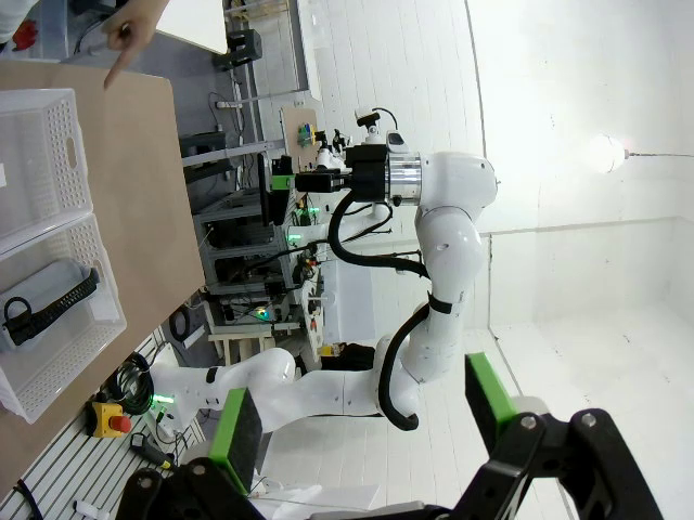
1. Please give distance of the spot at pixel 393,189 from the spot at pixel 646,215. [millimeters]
4122
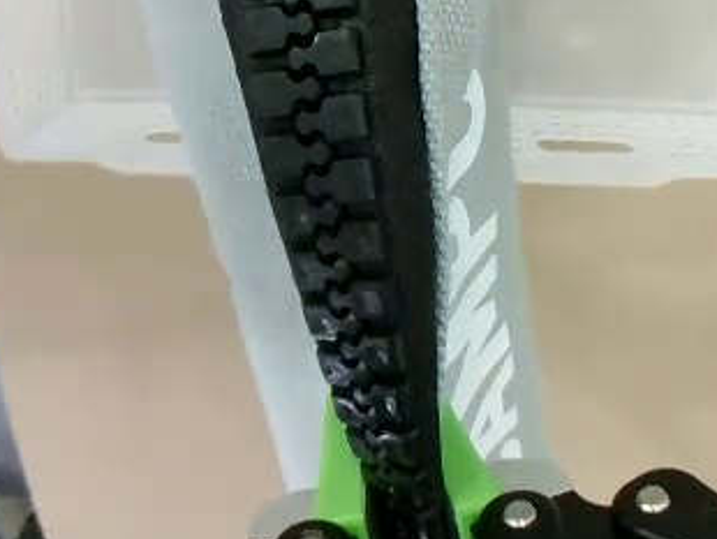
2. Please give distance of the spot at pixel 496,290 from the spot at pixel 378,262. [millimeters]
46
